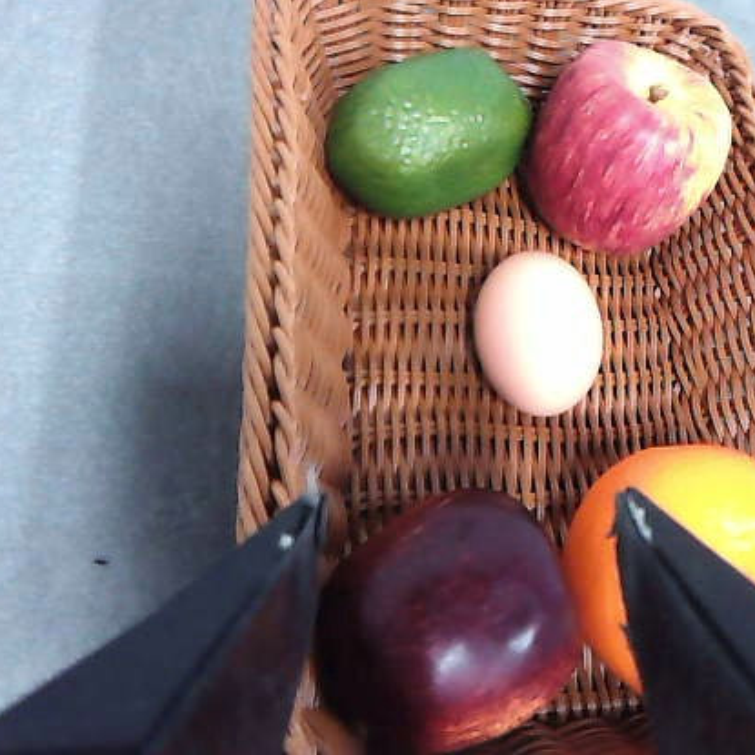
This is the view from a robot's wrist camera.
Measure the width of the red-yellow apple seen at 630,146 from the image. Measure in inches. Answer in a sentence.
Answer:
To grasp the red-yellow apple seen at 630,146, the gripper must open about 2.6 inches.
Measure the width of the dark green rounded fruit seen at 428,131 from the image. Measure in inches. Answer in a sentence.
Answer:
To grasp the dark green rounded fruit seen at 428,131, the gripper must open about 2.0 inches.
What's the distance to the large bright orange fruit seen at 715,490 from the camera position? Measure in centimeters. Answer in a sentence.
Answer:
Relative to the camera, the large bright orange fruit seen at 715,490 sits at a depth of 23.5 centimeters.
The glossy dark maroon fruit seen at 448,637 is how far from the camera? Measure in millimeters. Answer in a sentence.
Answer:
The z-distance from the camera to the glossy dark maroon fruit seen at 448,637 is 196 millimeters.
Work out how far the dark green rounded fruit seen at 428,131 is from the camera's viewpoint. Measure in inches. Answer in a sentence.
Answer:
The estimated depth of the dark green rounded fruit seen at 428,131 from the camera is 10.9 inches.
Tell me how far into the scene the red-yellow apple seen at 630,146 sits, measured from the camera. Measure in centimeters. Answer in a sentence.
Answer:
In this image, the depth of the red-yellow apple seen at 630,146 is roughly 28.2 centimeters.
